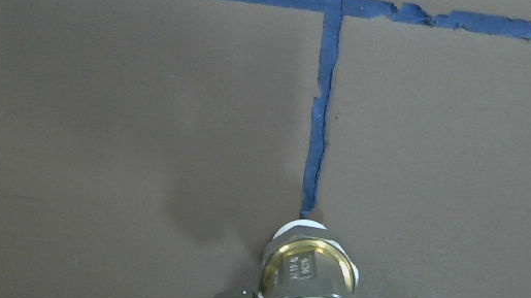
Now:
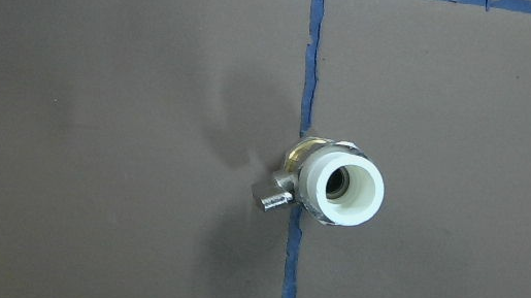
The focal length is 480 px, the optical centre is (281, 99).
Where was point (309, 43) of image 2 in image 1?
[317, 96]
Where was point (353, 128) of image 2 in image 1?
[372, 212]
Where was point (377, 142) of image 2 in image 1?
[407, 231]
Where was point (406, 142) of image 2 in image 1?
[448, 233]
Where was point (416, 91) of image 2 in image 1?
[465, 163]
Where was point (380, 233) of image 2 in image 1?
out of view
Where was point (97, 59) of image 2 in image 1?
[43, 114]
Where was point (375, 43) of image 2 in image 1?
[409, 97]
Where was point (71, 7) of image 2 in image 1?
[14, 50]
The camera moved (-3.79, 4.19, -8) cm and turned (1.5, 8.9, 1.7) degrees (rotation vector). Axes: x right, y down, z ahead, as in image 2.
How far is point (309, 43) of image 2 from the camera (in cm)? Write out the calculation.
In image 1: (317, 96)
Lens distortion: small
Corrected for the turn = (317, 96) rotated by (-1.5, -8.9, -1.7) degrees = (242, 109)
Shift in x = 242 - 309 = -67 px
Pixels from centre = 242 - 281 = -39 px
Depth = (focal length * move right - pixels from centre * move ahead) / shift = (480 * (-3.79) - (-39) * (-8)) / (-67) = (-1819.2 - 312) / (-67) = -2131.2 / (-67) = 31.8 cm
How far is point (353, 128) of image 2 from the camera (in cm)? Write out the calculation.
In image 1: (372, 212)
Lens distortion: small
Corrected for the turn = (372, 212) rotated by (-1.5, -8.9, -1.7) degrees = (300, 222)
Shift in y = 222 - 128 = 94 px
Pixels from centre = 222 - 99 = 123 px
Depth = (focal length * move down - pixels from centre * move ahead) / shift = (480 * 4.19 - 123 * (-8)) / 94 = (2011.2 - (-984)) / 94 = 2995.2 / 94 = 31.9 cm
